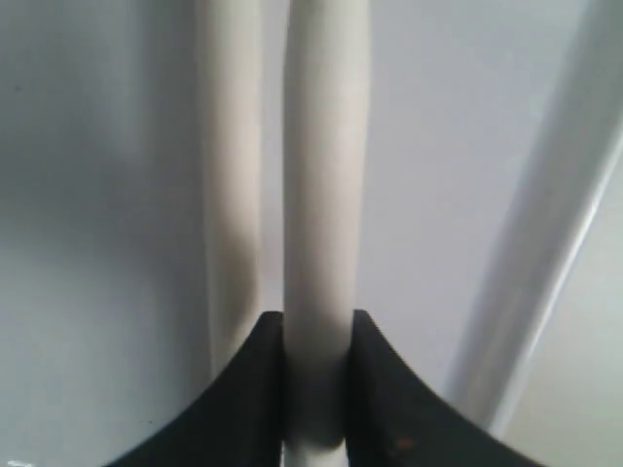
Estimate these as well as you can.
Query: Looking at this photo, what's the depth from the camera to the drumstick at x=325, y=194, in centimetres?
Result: 8.3 cm
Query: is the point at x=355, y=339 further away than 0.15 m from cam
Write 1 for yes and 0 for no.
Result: 0
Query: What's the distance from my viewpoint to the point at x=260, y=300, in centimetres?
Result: 13.8 cm
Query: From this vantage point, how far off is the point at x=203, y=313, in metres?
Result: 0.143 m
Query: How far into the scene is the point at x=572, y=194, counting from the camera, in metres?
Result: 0.136 m
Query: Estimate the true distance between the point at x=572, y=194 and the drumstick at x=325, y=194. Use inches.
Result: 3.5 in
